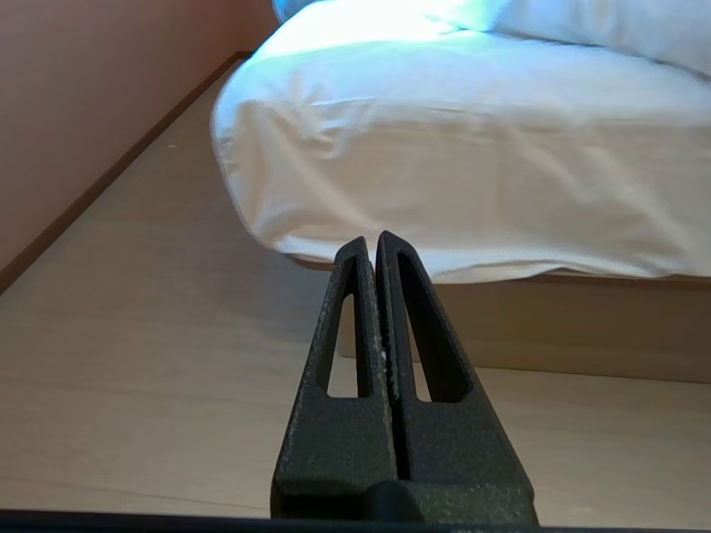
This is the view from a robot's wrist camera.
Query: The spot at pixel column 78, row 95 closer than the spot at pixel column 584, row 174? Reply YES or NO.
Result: NO.
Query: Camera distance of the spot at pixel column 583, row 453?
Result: ~0.832 meters.
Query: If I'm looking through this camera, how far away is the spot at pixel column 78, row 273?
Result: ~1.216 meters.
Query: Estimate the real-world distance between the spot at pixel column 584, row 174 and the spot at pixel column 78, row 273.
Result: ~1.177 meters.
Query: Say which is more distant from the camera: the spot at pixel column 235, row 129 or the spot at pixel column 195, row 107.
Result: The spot at pixel column 195, row 107.
